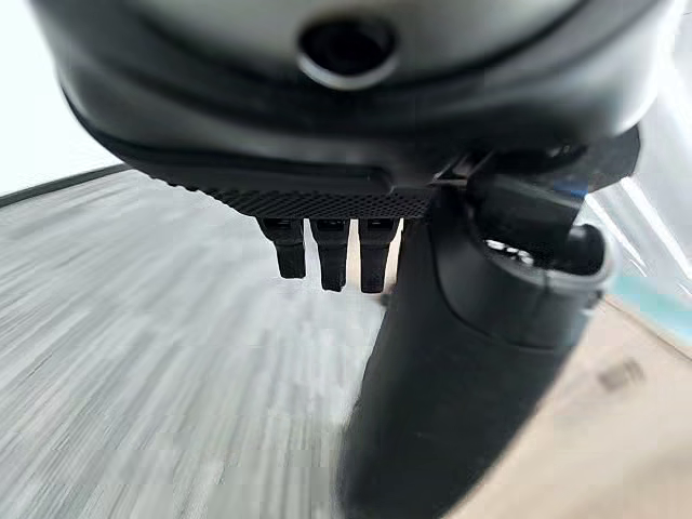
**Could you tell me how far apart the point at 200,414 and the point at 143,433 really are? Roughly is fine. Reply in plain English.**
roughly 95 mm

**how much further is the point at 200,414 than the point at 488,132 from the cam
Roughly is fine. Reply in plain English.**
My estimate is 545 mm.

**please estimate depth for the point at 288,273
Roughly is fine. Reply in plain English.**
Roughly 157 mm from the viewpoint.

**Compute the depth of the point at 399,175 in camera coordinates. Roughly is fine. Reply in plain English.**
Looks like 64 mm.

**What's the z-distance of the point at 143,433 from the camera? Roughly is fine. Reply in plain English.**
It's roughly 521 mm from the lens.

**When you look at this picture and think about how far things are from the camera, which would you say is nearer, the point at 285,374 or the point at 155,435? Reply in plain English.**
That would be the point at 155,435.

